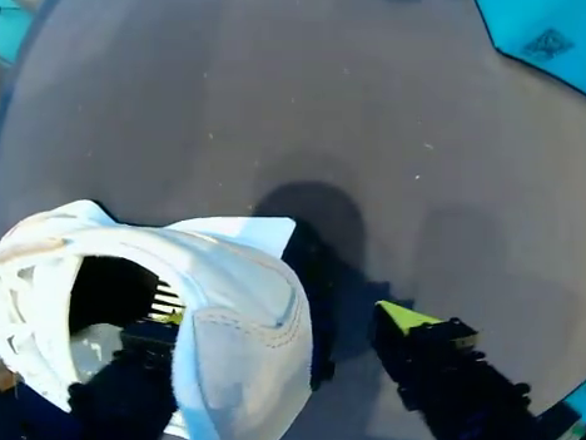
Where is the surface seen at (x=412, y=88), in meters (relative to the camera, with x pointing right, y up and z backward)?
(0.079, 0.087, -0.146)

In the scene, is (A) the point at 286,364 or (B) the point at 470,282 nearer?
(A) the point at 286,364

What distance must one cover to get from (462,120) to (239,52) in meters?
0.161

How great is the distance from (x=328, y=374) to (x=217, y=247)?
0.416 feet

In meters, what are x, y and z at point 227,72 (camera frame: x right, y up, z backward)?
(-0.045, 0.098, -0.153)

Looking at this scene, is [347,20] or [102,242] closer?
[102,242]

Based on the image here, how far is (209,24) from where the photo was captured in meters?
0.152

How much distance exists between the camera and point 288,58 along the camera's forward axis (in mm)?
150

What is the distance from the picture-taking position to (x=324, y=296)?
0.154m

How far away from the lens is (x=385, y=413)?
15.5 centimetres

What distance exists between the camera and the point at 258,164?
0.505 feet

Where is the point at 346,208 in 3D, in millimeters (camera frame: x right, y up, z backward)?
(31, 6, -152)

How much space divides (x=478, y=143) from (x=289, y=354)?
17.6 centimetres

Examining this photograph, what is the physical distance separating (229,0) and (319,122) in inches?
5.19

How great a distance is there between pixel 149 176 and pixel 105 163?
47 millimetres

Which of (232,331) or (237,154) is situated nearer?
(232,331)

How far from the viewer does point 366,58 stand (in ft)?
0.483

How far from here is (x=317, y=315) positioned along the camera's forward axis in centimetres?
15.5

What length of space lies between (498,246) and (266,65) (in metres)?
0.205

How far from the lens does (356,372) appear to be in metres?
0.155

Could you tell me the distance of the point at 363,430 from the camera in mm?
157
